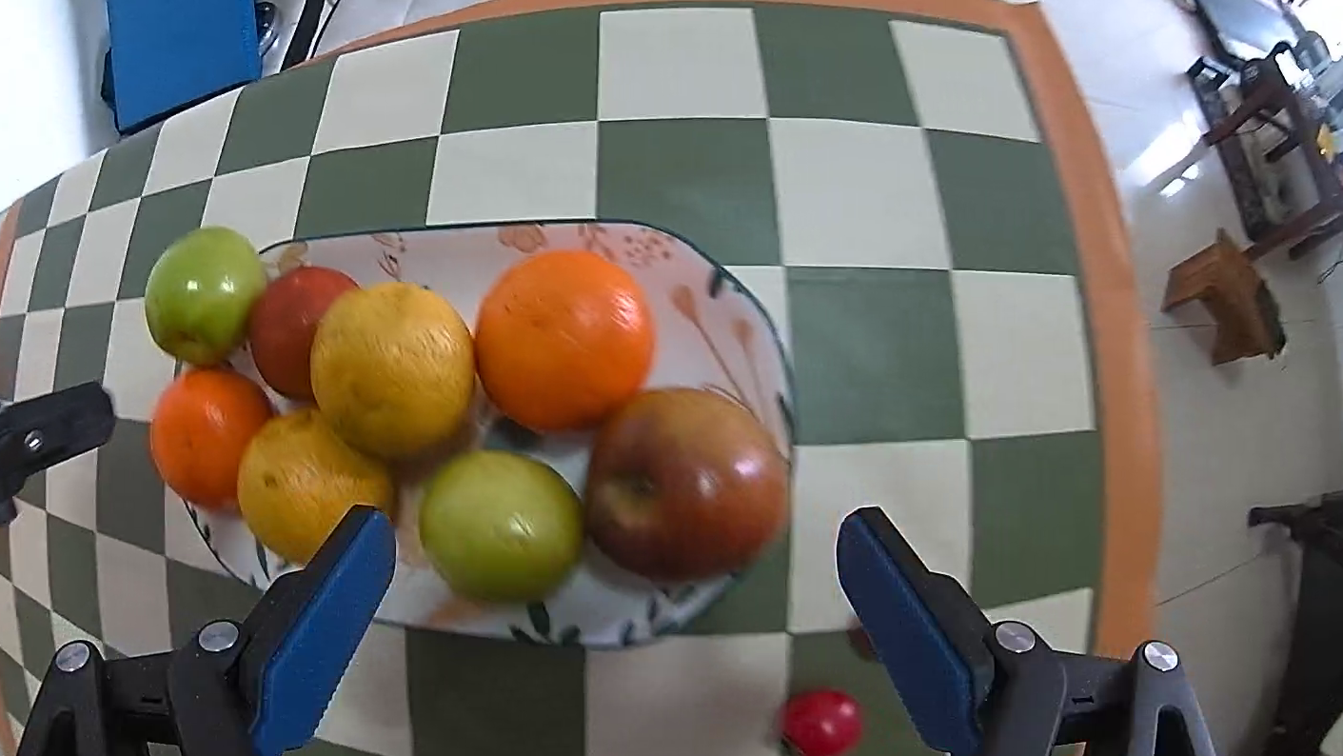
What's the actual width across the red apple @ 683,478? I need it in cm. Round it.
6 cm.

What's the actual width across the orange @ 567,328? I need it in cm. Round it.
6 cm.

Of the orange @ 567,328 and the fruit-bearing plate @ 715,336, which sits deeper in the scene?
The fruit-bearing plate.

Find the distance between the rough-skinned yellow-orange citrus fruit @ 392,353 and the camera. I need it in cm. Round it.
17 cm.

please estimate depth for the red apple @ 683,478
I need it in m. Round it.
0.16 m.

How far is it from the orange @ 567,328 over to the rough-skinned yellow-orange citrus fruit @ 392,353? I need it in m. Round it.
0.06 m.

